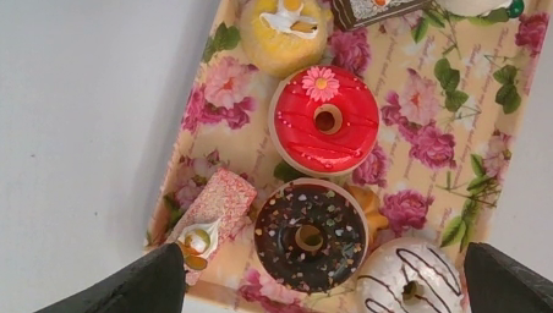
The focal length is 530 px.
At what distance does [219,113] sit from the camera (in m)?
0.336

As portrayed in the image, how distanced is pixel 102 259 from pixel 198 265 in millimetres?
73

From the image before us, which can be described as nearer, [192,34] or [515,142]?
[192,34]

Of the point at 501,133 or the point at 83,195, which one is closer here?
the point at 83,195

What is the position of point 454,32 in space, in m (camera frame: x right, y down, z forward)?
(0.124, -0.086, 0.360)

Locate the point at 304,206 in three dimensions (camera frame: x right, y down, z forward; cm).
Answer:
(1.6, 2.9, 30.1)

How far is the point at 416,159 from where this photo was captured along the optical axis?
351 millimetres

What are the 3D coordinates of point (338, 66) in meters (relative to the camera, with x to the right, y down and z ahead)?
(0.041, -0.058, 0.346)

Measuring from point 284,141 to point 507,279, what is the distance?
8.33 inches

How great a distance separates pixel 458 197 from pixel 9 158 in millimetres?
284

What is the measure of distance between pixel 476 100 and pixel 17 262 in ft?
1.020

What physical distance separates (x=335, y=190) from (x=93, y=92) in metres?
0.156

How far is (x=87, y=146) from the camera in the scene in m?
0.327

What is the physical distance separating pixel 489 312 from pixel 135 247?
0.250 m

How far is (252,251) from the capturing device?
33.4 cm

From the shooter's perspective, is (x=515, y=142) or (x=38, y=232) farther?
(x=515, y=142)

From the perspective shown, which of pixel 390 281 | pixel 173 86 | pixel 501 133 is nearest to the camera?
pixel 390 281

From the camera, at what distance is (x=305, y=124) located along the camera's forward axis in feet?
1.019

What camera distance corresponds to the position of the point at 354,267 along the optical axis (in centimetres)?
30.2

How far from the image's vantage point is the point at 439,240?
35.2cm

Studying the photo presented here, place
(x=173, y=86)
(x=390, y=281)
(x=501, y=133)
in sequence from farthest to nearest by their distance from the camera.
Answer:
(x=501, y=133) → (x=173, y=86) → (x=390, y=281)

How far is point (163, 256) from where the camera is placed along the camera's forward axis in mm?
133

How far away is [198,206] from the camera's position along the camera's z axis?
29.9 centimetres
